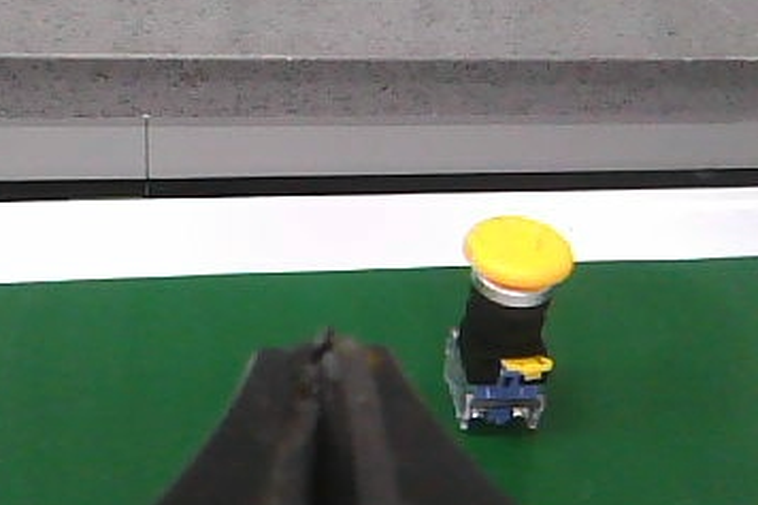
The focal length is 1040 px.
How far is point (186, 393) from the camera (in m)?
0.394
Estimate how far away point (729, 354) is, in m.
0.431
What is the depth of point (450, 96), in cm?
61.1
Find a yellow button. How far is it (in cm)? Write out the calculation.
Location: (518, 254)
Endpoints: (464, 242), (573, 264)
Size in the image = sqrt((573 - 464)**2 + (264 - 242)**2) = 111 px
True size ~ 3.7 cm
Distance = focal length * true size / size in the image = 1040 * 3.7 / 111 = 34.7 cm
